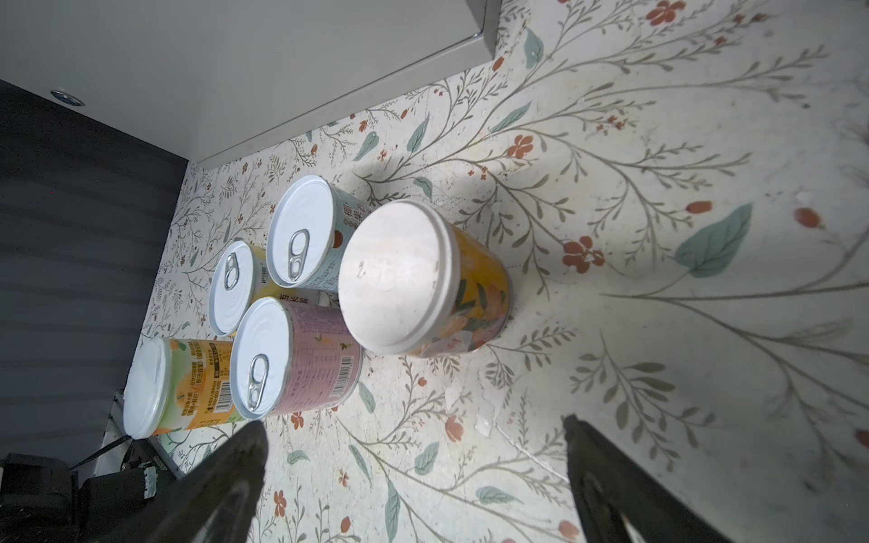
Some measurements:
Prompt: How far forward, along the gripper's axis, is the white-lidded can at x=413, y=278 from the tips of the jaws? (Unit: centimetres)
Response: roughly 4.7 cm

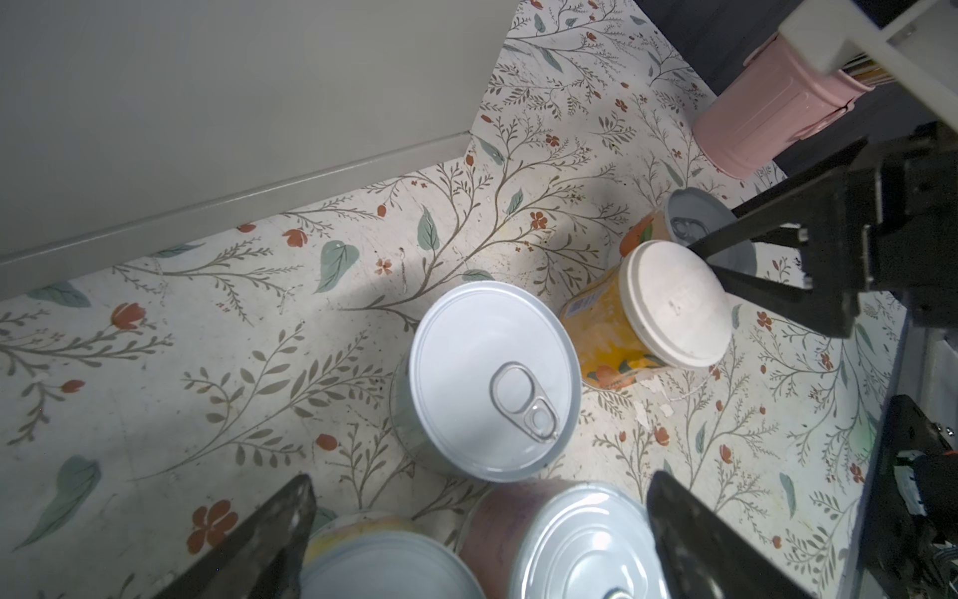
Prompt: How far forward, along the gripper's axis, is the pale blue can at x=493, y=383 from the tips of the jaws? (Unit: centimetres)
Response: roughly 4.5 cm

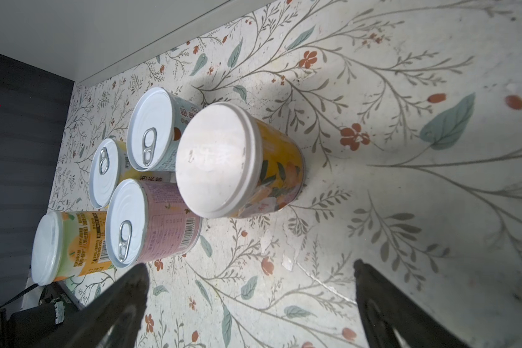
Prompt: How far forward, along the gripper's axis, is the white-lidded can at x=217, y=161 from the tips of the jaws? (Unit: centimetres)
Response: roughly 4.3 cm

